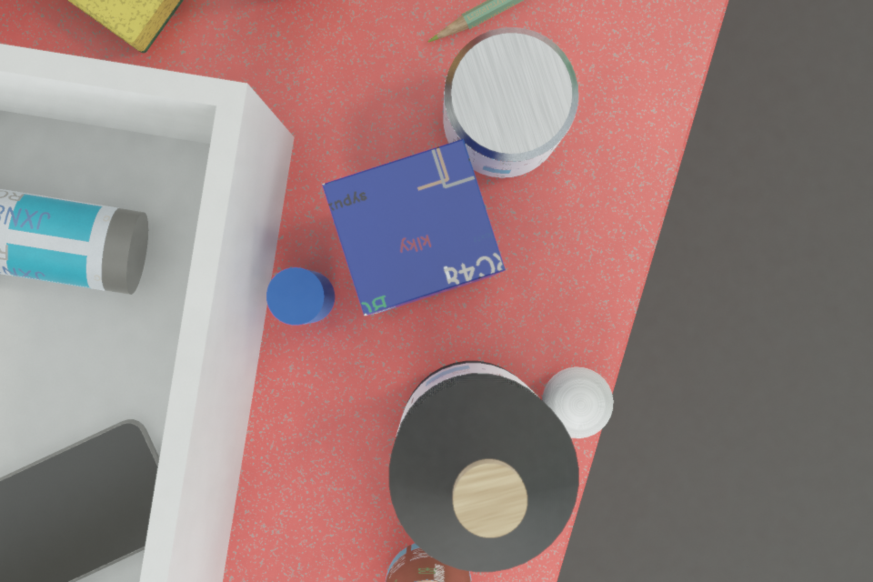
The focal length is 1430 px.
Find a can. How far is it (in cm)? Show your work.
Pixel: (509, 100)
Endpoints: (460, 52), (555, 147)
Apparent size = sqrt((555 - 460)^2 + (147 - 52)^2) = 134 px
Actual size: about 7.4 cm
Depth = focal length * actual size / apparent size = 1430 * 7.4 / 134 = 79.0 cm
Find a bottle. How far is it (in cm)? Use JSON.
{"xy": [481, 469], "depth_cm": 58.0}
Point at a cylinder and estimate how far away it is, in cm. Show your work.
Pixel: (300, 296)
Endpoints: (300, 268), (300, 324)
Apparent size = 324 - 268 = 56 px
Actual size: about 3.1 cm
Depth = focal length * actual size / apparent size = 1430 * 3.1 / 56 = 79.2 cm
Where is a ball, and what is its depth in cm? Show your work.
Pixel: (579, 400)
Endpoints: (559, 372), (602, 426)
Apparent size = sqrt((602 - 559)^2 + (426 - 372)^2) = 69 px
Actual size: about 4.1 cm
Depth = focal length * actual size / apparent size = 1430 * 4.1 / 69 = 85.0 cm
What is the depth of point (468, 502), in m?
0.58
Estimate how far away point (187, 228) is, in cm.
88.9
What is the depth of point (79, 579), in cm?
88.1
